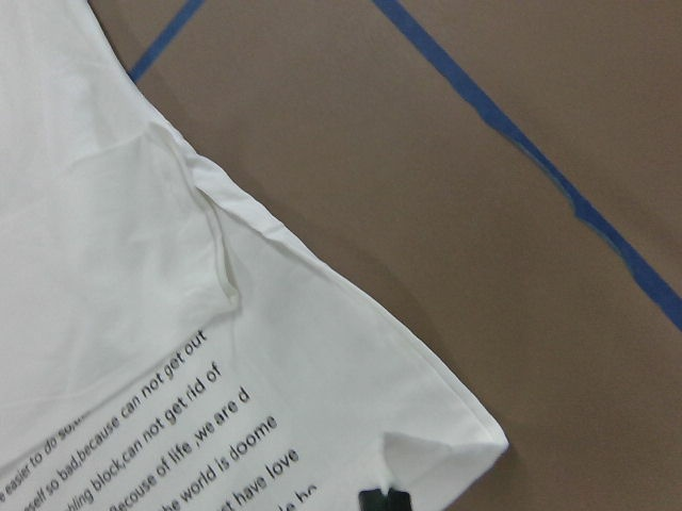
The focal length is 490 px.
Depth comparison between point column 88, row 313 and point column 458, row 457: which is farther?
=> point column 88, row 313
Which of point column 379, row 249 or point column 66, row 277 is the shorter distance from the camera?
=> point column 379, row 249
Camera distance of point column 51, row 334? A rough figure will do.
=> 33 cm
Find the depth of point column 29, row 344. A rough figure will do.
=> 34 cm
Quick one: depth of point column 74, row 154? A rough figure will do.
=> 34 cm
